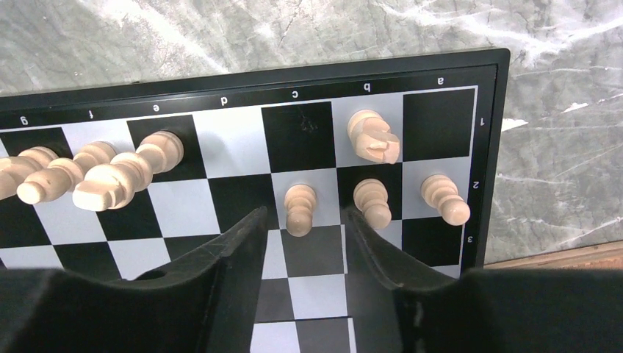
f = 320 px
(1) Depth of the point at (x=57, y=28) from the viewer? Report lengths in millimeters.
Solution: 146mm
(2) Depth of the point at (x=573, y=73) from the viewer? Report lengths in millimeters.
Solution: 151mm
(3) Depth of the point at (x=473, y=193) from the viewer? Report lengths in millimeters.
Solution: 157mm
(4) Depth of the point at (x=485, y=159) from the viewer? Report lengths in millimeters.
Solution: 151mm
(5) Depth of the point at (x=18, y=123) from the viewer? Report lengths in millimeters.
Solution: 147mm
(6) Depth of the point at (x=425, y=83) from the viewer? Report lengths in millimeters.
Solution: 138mm
